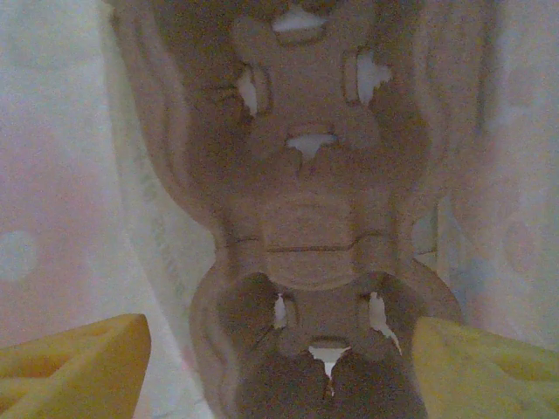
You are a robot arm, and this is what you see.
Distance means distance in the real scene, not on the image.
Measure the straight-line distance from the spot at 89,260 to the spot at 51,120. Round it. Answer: 8 centimeters
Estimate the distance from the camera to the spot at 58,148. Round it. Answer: 18 centimeters
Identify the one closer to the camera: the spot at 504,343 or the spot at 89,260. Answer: The spot at 504,343
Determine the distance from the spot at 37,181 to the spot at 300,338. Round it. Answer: 17 centimeters
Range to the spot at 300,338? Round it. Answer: 19 centimeters
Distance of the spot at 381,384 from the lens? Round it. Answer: 16 centimeters
